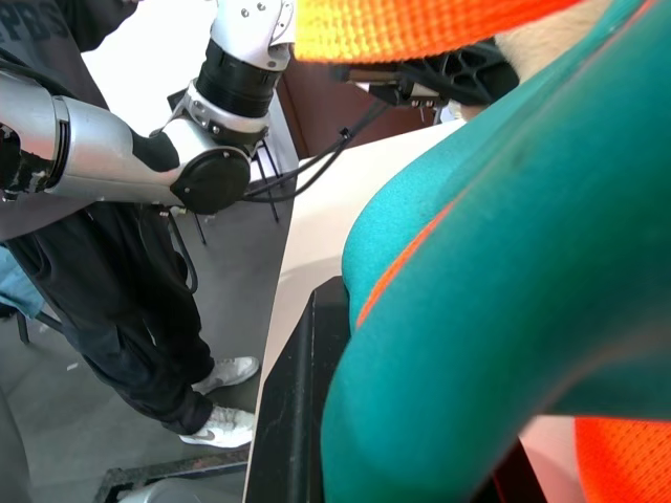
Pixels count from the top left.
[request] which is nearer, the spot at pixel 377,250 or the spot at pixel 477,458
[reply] the spot at pixel 477,458
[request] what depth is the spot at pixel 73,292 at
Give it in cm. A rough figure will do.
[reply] 74 centimeters
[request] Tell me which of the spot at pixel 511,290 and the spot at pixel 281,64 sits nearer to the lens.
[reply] the spot at pixel 511,290
